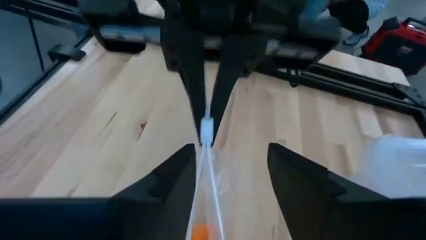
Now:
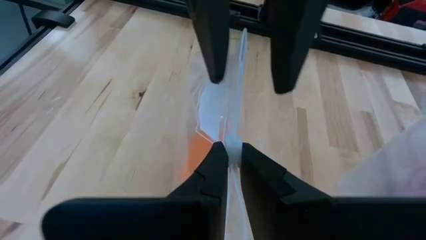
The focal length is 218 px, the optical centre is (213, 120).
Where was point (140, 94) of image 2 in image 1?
[142, 125]
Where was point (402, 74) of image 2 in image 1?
[374, 109]
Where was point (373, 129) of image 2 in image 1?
[344, 160]
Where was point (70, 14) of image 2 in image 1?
[81, 48]
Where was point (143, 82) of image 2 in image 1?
[144, 114]
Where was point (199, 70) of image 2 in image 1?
hidden
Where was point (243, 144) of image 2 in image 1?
on the gripper
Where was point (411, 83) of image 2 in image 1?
[381, 118]
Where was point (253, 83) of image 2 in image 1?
[241, 116]
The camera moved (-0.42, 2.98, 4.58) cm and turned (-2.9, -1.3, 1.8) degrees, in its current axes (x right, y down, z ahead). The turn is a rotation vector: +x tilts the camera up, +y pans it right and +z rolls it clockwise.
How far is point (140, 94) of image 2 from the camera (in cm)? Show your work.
In image 1: (142, 125)
Lens distortion: small
With the camera's turn undone = (142, 125) rotated by (2.9, 1.3, -1.8) degrees = (147, 116)
Shift in y = 116 − 94 = 22 px
Pixels from centre = 116 − 120 = -4 px
Depth = (focal length × move down − pixels from centre × move ahead) ÷ shift = (218 × 2.98 − (-4) × 4.58) ÷ 22 = (649.64 − (-18.32)) ÷ 22 = 667.96 ÷ 22 = 30.4 cm
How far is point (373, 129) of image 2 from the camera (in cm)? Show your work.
In image 1: (344, 160)
Lens distortion: small
With the camera's turn undone = (344, 160) rotated by (2.9, 1.3, -1.8) degrees = (351, 145)
Shift in x = 351 − 373 = -22 px
Pixels from centre = 351 − 213 = 138 px
Depth = (focal length × move right − pixels from centre × move ahead) ÷ shift = (218 × (-0.42) − 138 × 4.58) ÷ (-22) = (-91.56 − 632.04) ÷ (-22) = -723.6 ÷ (-22) = 32.9 cm
